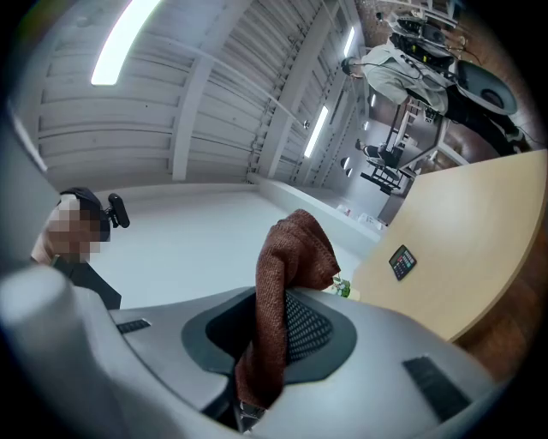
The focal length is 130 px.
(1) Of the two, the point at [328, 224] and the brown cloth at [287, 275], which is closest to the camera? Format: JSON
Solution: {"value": "brown cloth at [287, 275]"}
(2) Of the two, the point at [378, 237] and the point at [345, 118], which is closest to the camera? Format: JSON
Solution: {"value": "point at [378, 237]"}
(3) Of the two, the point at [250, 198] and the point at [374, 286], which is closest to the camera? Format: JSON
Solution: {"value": "point at [374, 286]"}
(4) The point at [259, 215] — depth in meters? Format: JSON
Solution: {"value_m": 1.51}
